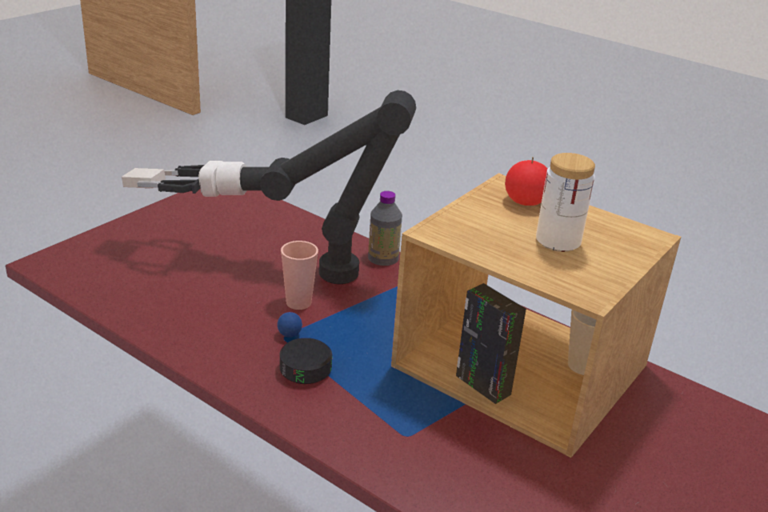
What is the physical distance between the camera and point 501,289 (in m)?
3.11

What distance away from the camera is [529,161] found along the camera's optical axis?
4.595 feet

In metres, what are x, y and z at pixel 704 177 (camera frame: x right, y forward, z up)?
(1.494, 4.057, 0.367)

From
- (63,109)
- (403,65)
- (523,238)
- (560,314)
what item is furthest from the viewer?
(403,65)

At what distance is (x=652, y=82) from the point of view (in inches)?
204.47

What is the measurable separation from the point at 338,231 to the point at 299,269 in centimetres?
12.1

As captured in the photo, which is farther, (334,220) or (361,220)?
(361,220)

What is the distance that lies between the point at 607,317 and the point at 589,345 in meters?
0.24

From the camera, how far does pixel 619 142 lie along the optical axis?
14.278 feet

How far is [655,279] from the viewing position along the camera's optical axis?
51.95 inches

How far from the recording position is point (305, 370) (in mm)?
1371

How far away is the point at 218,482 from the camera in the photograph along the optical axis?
2.24 metres

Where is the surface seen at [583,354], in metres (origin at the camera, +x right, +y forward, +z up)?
(0.325, 1.415, -0.159)

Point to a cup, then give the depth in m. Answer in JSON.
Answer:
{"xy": [299, 273], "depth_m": 1.520}

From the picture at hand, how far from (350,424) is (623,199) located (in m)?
2.76

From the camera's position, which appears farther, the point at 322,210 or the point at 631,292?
the point at 322,210

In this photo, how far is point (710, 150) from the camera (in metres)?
4.34

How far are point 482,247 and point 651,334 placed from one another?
358mm
